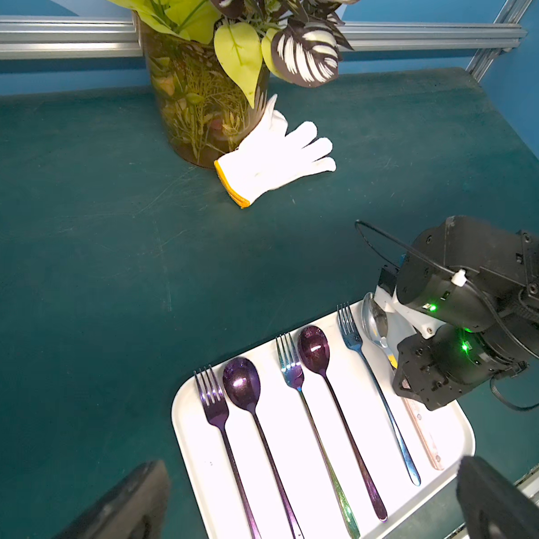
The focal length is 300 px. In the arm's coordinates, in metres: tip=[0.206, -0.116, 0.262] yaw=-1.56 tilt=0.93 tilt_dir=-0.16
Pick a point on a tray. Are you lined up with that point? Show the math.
Tray: pixel (280, 412)
Where the gripper would land if lowered straight down: (258, 450)
Gap right in the picture ≈ 0.021 m
Gap up in the picture ≈ 0.035 m
Picture right, in the arm's axes = (cos(yaw), sin(yaw)) = (cos(-1.56), sin(-1.56)) = (0.011, -1.000)
Picture up, in the arm's axes = (-sin(yaw), cos(yaw)) = (1.000, 0.011)
Move = gap right × picture right + gap up × picture up = 0.021 × (0.011, -1.000) + 0.035 × (1.000, 0.011) = (0.035, -0.021) m
Goal = tip + move = (0.206, -0.116) + (0.035, -0.021) = (0.241, -0.137) m
Distance to move = √(0.035² + (-0.021)²) = 0.041 m
Lined up (within 0.02 m)? 0.041 ≥ 0.02, so no
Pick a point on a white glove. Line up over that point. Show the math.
White glove: pixel (275, 158)
Where the gripper would land if lowered straight down: (258, 450)
Gap right in the picture ≈ -0.006 m (as if seen from straight overhead; perspective puts the point's pixel right of the landing spot)
Gap up in the picture ≈ 0.359 m
Picture right, in the arm's axes = (cos(yaw), sin(yaw)) = (cos(-1.56), sin(-1.56)) = (0.011, -1.000)
Picture up, in the arm's axes = (-sin(yaw), cos(yaw)) = (1.000, 0.011)
Move = gap right × picture right + gap up × picture up = -0.006 × (0.011, -1.000) + 0.359 × (1.000, 0.011) = (0.359, 0.010) m
Goal = tip + move = (0.206, -0.116) + (0.359, 0.010) = (0.565, -0.106) m
Distance to move = √(0.359² + 0.010²) = 0.359 m
Lined up before the move (within 0.02 m)? 0.359 ≥ 0.02, so no
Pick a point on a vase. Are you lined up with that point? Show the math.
Vase: pixel (209, 115)
Where the gripper would land if lowered straight down: (258, 450)
Gap right in the picture ≈ -0.093 m
Gap up in the picture ≈ 0.347 m
Picture right, in the arm's axes = (cos(yaw), sin(yaw)) = (cos(-1.56), sin(-1.56)) = (0.011, -1.000)
Picture up, in the arm's axes = (-sin(yaw), cos(yaw)) = (1.000, 0.011)
Move = gap right × picture right + gap up × picture up = -0.093 × (0.011, -1.000) + 0.347 × (1.000, 0.011) = (0.346, 0.097) m
Goal = tip + move = (0.206, -0.116) + (0.346, 0.097) = (0.552, -0.019) m
Distance to move = √(0.346² + 0.097²) = 0.359 m
Lined up (within 0.02 m)? 0.359 ≥ 0.02, so no
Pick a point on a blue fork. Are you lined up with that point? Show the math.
Blue fork: pixel (350, 330)
Where the gripper would land if lowered straight down: (258, 450)
Gap right in the picture ≈ 0.104 m
Gap up in the picture ≈ 0.127 m
Picture right, in the arm's axes = (cos(yaw), sin(yaw)) = (cos(-1.56), sin(-1.56)) = (0.011, -1.000)
Picture up, in the arm's axes = (-sin(yaw), cos(yaw)) = (1.000, 0.011)
Move = gap right × picture right + gap up × picture up = 0.104 × (0.011, -1.000) + 0.127 × (1.000, 0.011) = (0.128, -0.103) m
Goal = tip + move = (0.206, -0.116) + (0.128, -0.103) = (0.334, -0.219) m
Distance to move = √(0.128² + (-0.103)²) = 0.164 m
Lined up (within 0.02 m)? 0.164 ≥ 0.02, so no
